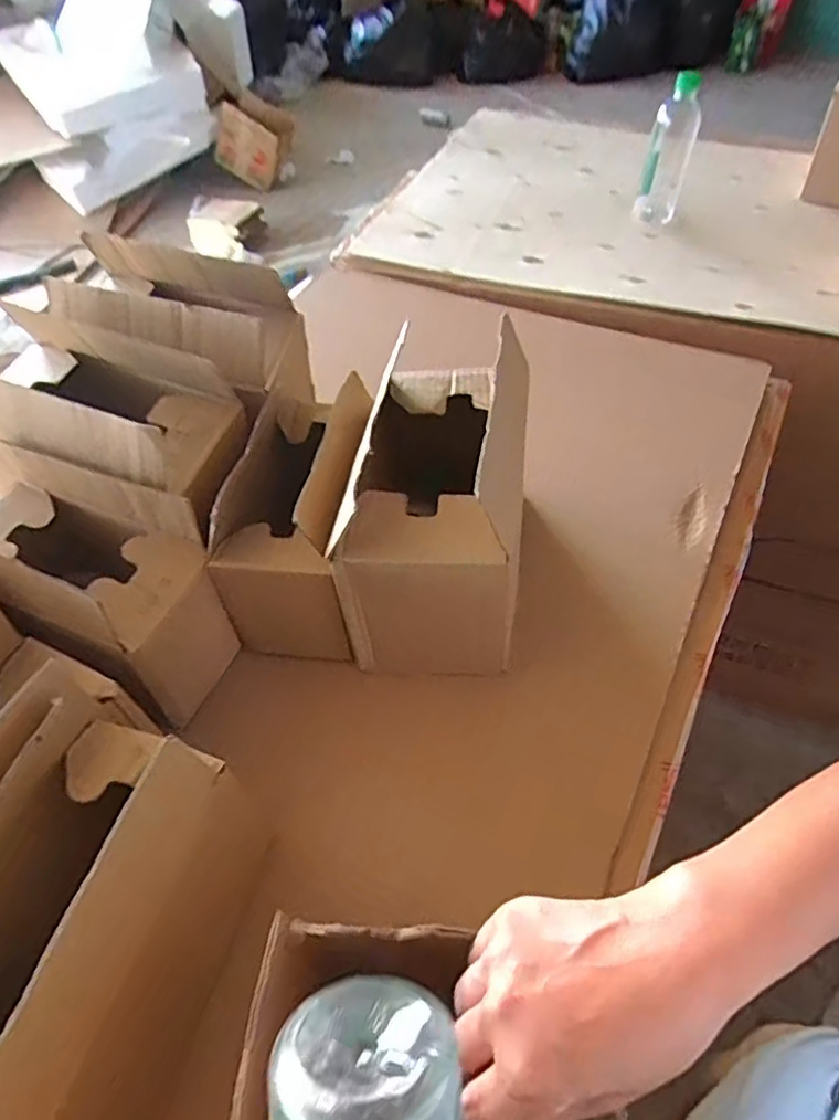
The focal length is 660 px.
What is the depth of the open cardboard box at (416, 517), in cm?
57.6
